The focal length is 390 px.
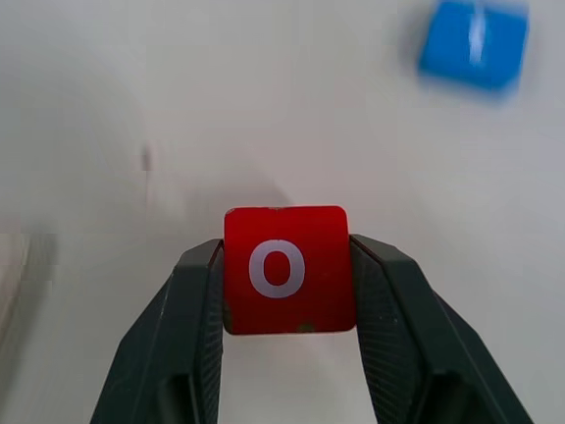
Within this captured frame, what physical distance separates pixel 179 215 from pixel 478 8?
13.6 cm

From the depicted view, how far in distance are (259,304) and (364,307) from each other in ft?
0.080

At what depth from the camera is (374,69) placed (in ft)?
0.501

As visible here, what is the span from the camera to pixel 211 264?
80 millimetres

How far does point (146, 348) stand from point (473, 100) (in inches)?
5.69

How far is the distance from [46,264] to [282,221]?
90 mm

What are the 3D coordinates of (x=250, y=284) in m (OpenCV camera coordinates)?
(-0.008, 0.017, 0.093)

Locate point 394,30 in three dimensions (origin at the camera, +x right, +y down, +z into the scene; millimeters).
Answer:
(45, -73, 158)

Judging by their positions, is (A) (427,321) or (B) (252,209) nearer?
(A) (427,321)

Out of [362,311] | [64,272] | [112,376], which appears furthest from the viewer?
[64,272]

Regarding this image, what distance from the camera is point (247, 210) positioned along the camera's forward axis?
9.8 centimetres

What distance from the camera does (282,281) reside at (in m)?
0.093

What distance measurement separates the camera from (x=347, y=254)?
95 mm

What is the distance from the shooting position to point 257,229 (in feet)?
0.316

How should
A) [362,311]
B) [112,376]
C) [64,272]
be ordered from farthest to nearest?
1. [64,272]
2. [362,311]
3. [112,376]

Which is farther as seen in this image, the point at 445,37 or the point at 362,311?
the point at 445,37

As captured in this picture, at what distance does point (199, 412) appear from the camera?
0.203ft

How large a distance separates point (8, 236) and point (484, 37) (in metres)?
0.188

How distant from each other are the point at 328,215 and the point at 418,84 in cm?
8.3

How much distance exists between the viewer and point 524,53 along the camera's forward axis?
0.145 metres

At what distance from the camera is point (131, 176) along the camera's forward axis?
14.1 centimetres

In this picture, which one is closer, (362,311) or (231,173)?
(362,311)

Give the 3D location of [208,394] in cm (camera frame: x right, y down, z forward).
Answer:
(-1.3, 3.2, 6.6)
